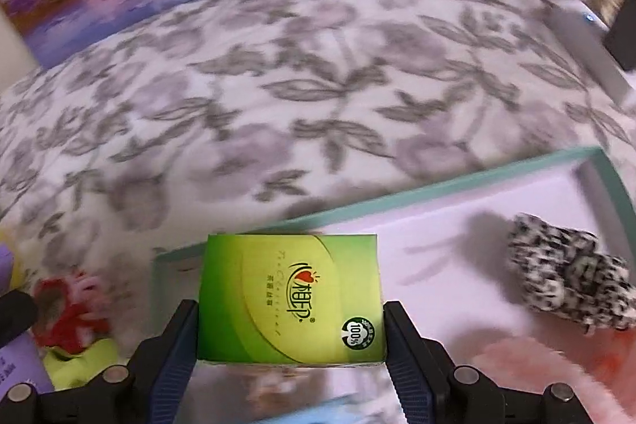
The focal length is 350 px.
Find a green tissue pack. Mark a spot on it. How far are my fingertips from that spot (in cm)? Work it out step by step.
Where the fingertips would meet: at (289, 310), depth ≈ 12.9 cm
Green tissue pack: at (279, 299), depth ≈ 11.4 cm
Forward = object depth − fingertip depth = 11.4 − 12.9 = -1.5 cm
Right of the fingertips ≈ -0.4 cm
Down from the fingertips ≈ -0.8 cm
Straight-line distance = √(forward² + right² + down²) = √((-1.5)² + (-0.4)² + (-0.8)²) = 1.7 cm
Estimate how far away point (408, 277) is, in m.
0.18
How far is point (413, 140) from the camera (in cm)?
22.0
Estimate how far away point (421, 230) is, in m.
0.19
